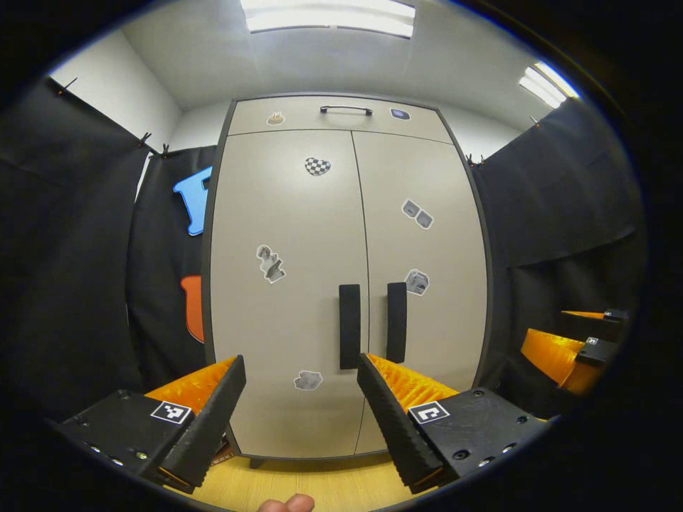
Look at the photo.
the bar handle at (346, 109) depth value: 39.0 cm
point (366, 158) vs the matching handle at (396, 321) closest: the matching handle at (396, 321)
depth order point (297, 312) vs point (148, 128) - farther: point (148, 128)
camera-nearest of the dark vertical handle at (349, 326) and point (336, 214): the dark vertical handle at (349, 326)
